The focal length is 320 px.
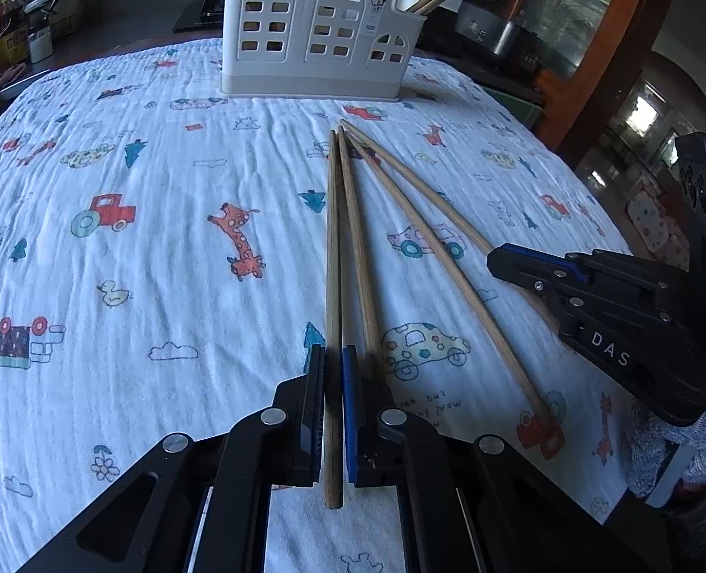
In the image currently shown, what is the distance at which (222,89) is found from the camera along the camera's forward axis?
234 millimetres

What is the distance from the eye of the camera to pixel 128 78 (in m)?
0.24

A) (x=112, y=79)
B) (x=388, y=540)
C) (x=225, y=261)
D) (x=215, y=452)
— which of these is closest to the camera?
(x=215, y=452)

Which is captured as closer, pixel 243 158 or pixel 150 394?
pixel 150 394

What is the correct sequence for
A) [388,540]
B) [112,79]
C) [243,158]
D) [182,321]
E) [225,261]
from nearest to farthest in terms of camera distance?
1. [388,540]
2. [182,321]
3. [225,261]
4. [243,158]
5. [112,79]

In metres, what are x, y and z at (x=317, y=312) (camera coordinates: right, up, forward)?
(-0.016, -0.012, 0.143)

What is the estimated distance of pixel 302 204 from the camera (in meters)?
0.18

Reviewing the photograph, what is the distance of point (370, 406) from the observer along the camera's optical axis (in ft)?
0.29

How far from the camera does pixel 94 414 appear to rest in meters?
0.09

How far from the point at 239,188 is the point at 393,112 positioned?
19.4 cm

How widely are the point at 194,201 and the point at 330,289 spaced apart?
0.10 meters

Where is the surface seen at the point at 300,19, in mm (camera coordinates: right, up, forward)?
(-40, 221, 191)

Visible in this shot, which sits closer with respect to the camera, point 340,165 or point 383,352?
point 383,352

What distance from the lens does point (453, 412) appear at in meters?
0.13

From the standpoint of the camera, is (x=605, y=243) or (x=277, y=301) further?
(x=605, y=243)

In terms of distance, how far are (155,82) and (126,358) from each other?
30.0 cm

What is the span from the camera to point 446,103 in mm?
347

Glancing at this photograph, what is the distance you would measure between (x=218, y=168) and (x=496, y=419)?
0.701 ft

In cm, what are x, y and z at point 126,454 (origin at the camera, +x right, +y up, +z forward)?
(-8.6, -6.7, 8.6)

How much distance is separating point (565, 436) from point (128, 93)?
1.507ft

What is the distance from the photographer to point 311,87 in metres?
0.25

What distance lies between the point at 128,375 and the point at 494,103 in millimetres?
579

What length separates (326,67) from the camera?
24.0cm
